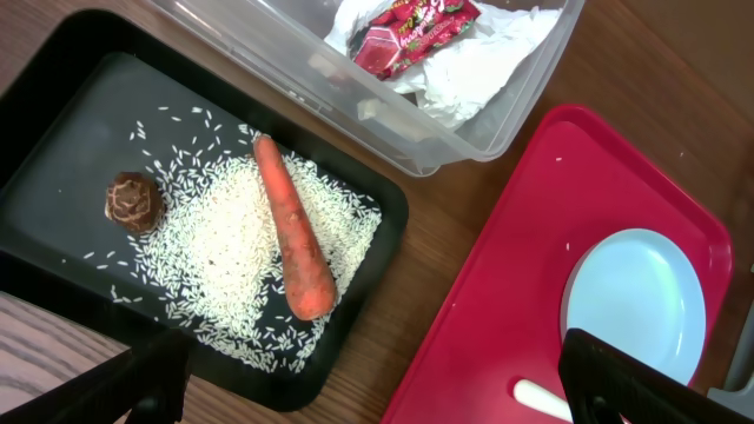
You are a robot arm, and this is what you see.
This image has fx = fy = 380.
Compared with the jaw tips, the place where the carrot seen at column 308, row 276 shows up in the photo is higher.
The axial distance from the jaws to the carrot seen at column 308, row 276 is 15.9 cm.
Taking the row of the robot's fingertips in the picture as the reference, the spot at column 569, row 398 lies below it.
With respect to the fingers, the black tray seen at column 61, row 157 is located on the left.
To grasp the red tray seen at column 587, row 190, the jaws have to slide right.
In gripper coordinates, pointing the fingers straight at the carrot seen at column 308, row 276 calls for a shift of 5.0 cm left and 9.1 cm down.
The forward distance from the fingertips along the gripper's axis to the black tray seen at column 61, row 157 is 19.0 cm.
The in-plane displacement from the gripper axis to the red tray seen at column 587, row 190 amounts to 22.0 cm right and 8.2 cm down.
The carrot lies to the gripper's left.
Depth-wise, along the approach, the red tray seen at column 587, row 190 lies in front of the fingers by 29.9 cm.
